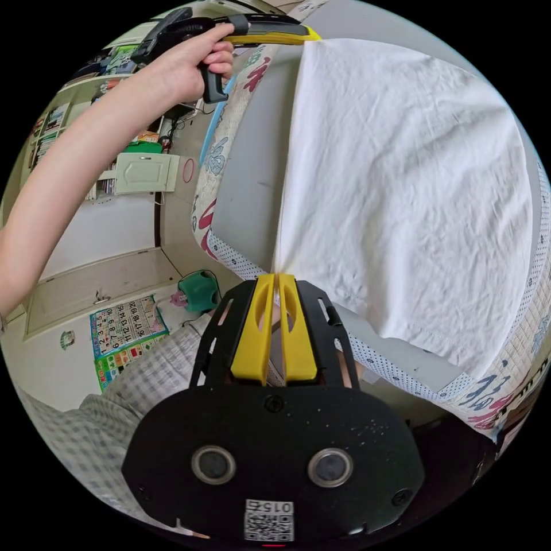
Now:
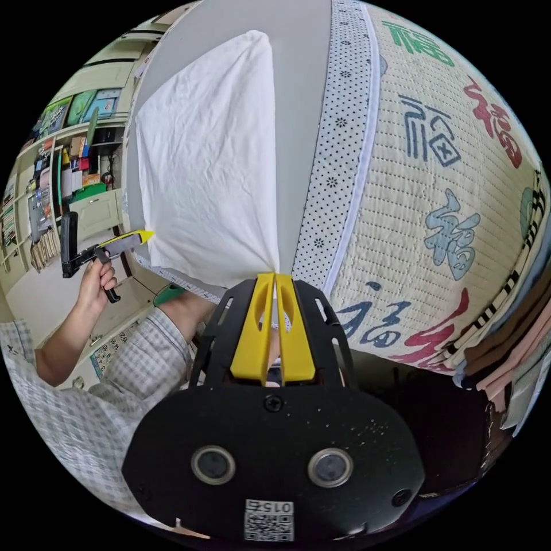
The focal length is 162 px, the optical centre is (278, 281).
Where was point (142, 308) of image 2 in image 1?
[161, 284]
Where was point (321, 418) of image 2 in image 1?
on the gripper
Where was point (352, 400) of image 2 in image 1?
on the gripper
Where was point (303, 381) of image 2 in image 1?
on the gripper
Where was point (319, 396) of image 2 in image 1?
on the gripper
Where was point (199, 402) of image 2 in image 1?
on the gripper
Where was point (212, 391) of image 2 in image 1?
on the gripper
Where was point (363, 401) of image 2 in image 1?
on the gripper
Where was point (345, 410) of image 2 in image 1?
on the gripper
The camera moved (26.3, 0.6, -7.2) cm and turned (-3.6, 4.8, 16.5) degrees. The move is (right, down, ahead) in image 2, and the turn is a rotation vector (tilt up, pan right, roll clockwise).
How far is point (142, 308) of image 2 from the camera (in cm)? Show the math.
In image 1: (161, 284)
Lens distortion: too large to triangulate
Depth by eye ~ 165.0 cm
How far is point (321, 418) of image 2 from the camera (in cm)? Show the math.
In image 1: it moves with the camera, so can't triangulate
Depth by eye ~ 4.0 cm
